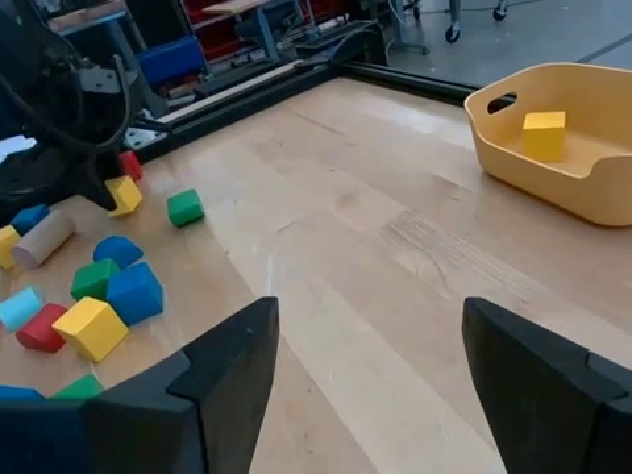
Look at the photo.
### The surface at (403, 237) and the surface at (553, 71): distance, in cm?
18.9 cm

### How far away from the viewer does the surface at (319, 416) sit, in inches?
8.7 in

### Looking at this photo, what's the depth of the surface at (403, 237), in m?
0.318 m

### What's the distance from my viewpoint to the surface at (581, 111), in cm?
33.8 cm

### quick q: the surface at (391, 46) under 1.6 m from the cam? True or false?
false

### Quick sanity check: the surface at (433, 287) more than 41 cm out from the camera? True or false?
false

